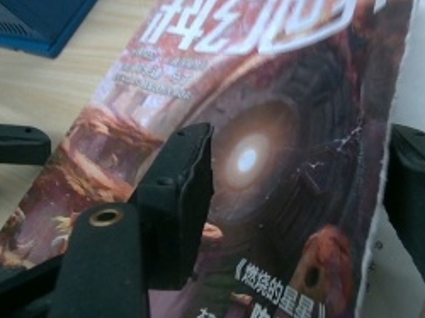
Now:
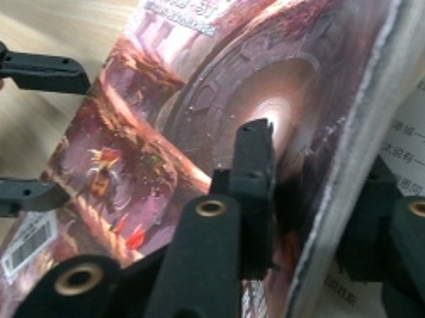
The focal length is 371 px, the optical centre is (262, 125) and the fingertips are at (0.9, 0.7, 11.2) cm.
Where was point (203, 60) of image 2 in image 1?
[181, 119]
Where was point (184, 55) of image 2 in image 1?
[161, 117]
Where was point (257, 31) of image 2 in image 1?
[230, 88]
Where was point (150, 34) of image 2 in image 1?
[122, 102]
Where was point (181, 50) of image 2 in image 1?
[157, 114]
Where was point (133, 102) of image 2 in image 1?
[107, 166]
